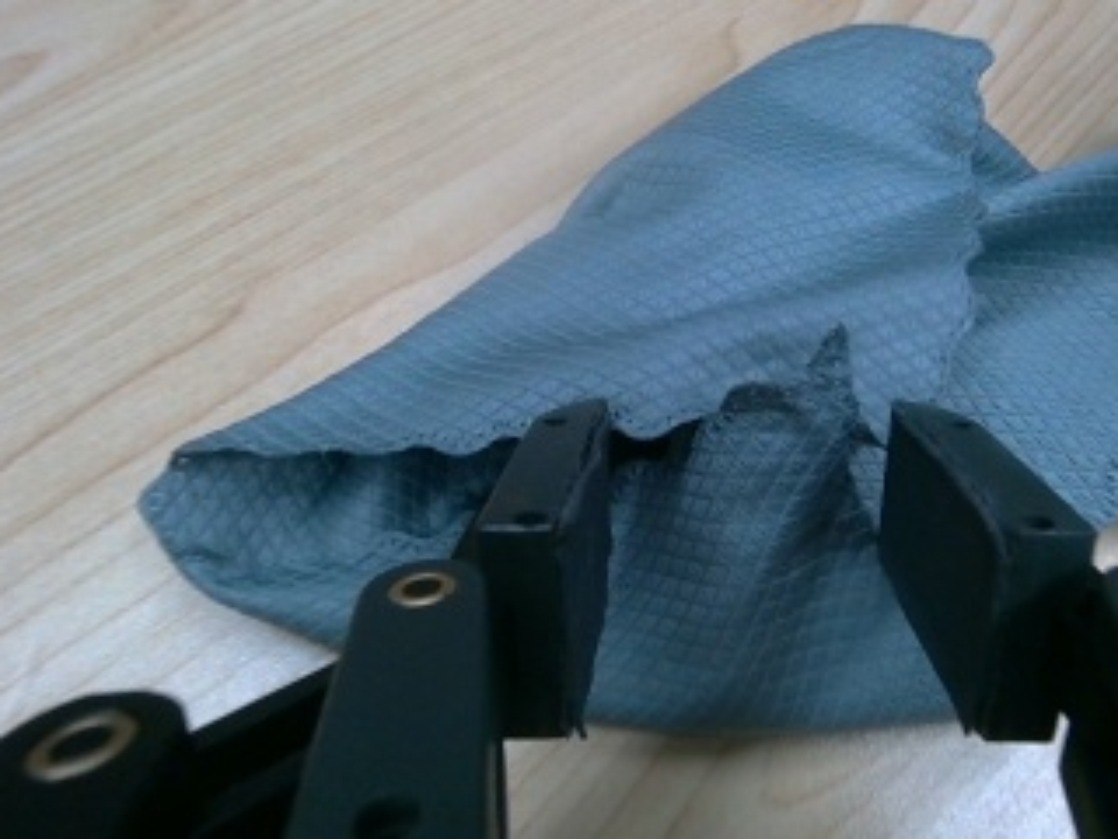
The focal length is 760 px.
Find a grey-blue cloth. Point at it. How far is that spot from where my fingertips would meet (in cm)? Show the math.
Where the fingertips would meet: pixel (739, 470), depth ≈ 11.4 cm
Grey-blue cloth: pixel (819, 260), depth ≈ 11.2 cm
Forward = object depth − fingertip depth = 11.2 − 11.4 = -0.2 cm
Right of the fingertips ≈ 1.2 cm
Down from the fingertips ≈ -3.1 cm
Straight-line distance = √(forward² + right² + down²) = √((-0.2)² + 1.2² + (-3.1)²) = 3.3 cm
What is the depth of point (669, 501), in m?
0.10
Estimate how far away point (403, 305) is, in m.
0.15
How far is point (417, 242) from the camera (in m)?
0.16
